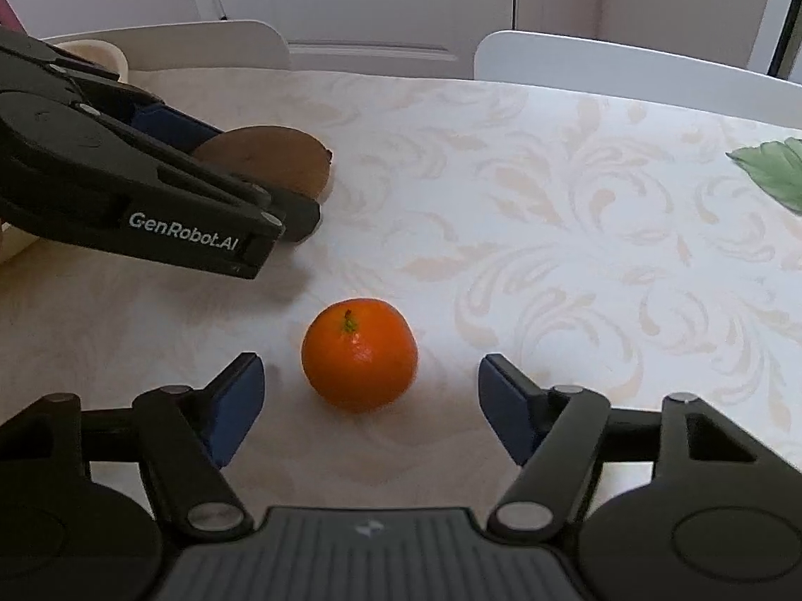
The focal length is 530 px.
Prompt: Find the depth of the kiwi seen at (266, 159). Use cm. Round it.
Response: Approximately 21 cm.

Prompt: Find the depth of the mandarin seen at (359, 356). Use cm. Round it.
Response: Approximately 16 cm.

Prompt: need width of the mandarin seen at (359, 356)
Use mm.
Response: Best guess: 36 mm.

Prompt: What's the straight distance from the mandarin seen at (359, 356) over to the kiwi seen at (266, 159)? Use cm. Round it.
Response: Around 9 cm.

